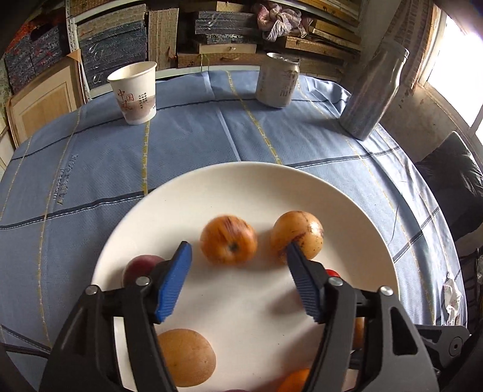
Toward the speckled orange-brown fruit at [228, 241], the paper cup at [133, 83] must move in the image in this vertical direction: down.
If the robot picked up the speckled orange-brown fruit at [228, 241], it would carry it to the paper cup at [133, 83] by moving it to the left in the frame.
Horizontally in the image, the white plate at [252, 317] is, relative to the paper cup at [133, 83], to the right.
